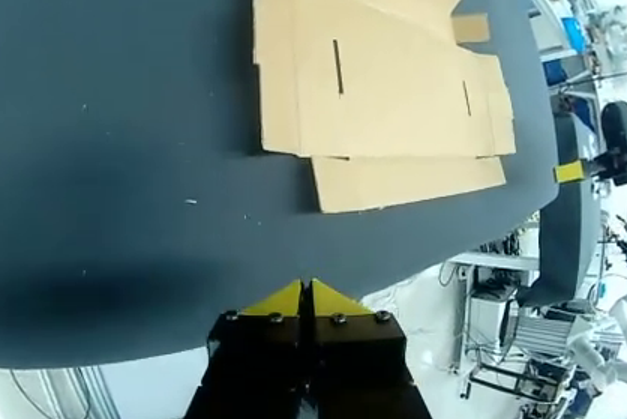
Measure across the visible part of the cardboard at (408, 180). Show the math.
Physical size ≈ 3.5 cm
Edges: (408, 159), (408, 201)
Size in the image = 201 - 159 = 42 px
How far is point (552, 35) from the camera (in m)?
2.491
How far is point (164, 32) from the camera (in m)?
0.157
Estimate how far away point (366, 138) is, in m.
0.233
